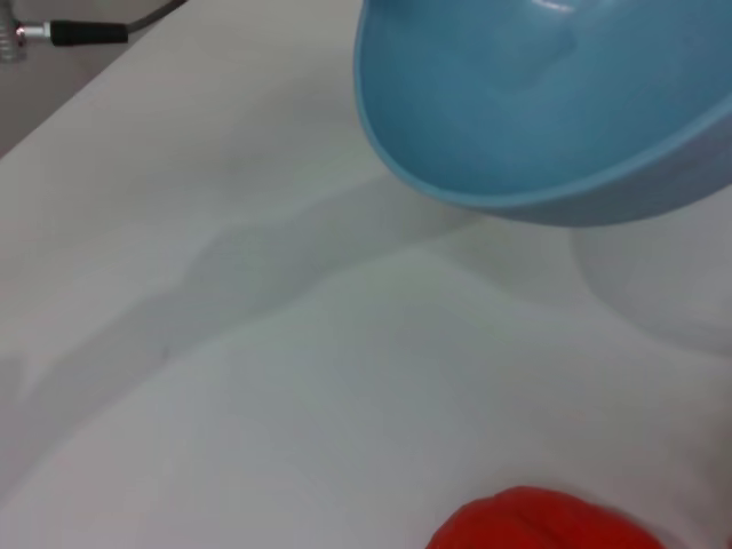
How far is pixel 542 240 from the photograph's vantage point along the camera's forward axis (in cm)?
31.5

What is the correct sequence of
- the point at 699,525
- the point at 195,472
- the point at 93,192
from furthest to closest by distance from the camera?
the point at 93,192
the point at 195,472
the point at 699,525

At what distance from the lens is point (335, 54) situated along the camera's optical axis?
19.79 inches

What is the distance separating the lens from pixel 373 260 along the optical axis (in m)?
0.353

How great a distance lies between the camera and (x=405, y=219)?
363mm

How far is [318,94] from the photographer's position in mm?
476

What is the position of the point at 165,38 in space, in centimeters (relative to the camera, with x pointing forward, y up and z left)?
(64.4, 21.9, 19.2)

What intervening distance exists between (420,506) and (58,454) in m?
0.199

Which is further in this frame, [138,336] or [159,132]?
[159,132]

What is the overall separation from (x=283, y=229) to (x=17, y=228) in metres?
0.252

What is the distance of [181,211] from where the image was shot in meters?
0.454

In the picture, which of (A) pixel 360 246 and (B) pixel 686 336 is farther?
(A) pixel 360 246

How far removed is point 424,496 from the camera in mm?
259

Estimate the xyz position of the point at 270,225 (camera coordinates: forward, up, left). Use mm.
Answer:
(407, 30, 61)

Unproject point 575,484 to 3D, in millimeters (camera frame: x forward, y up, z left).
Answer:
(239, -71, -69)

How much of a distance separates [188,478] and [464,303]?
0.146 meters

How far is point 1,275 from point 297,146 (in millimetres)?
234

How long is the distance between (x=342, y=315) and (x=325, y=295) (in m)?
0.019

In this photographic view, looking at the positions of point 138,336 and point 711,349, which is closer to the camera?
point 711,349

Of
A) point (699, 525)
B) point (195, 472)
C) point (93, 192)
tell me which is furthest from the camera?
point (93, 192)

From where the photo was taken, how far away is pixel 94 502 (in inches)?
12.70

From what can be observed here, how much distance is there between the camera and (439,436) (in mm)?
272

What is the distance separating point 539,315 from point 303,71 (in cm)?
29.6
